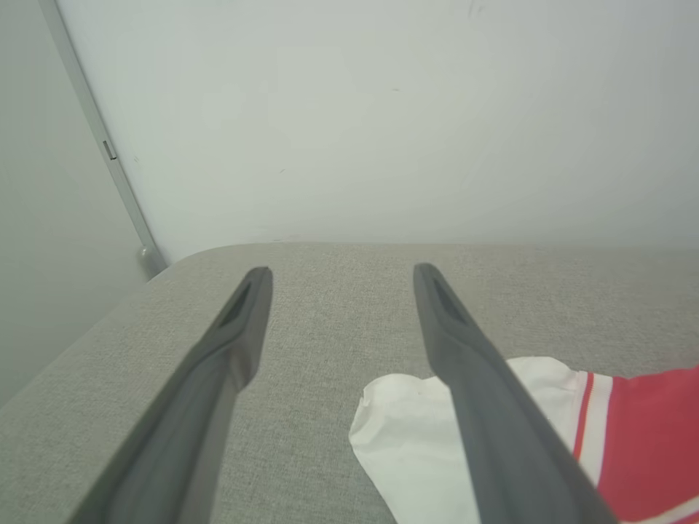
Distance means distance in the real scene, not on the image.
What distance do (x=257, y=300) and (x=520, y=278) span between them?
320mm

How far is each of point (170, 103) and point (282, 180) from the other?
0.778 ft

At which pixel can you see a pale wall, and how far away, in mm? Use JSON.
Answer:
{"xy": [404, 110], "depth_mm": 533}

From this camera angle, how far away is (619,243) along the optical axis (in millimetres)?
553

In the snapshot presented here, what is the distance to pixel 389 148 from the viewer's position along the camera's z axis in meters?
0.570

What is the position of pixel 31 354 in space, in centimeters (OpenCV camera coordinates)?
(-50.9, 14.8, 56.4)

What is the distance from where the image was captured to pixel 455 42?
47.2 centimetres

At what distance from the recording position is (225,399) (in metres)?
0.076

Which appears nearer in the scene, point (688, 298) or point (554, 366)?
point (554, 366)

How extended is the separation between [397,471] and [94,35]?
78.8 centimetres

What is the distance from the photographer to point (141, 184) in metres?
0.735

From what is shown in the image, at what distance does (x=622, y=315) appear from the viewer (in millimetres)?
280

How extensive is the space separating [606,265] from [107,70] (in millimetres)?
817

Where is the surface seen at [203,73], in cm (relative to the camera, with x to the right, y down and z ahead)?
(-24.2, -31.3, 57.8)

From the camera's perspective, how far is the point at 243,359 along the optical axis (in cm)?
8.3

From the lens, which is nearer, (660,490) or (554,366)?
(660,490)

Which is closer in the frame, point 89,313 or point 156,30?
point 156,30

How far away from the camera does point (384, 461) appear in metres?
0.205
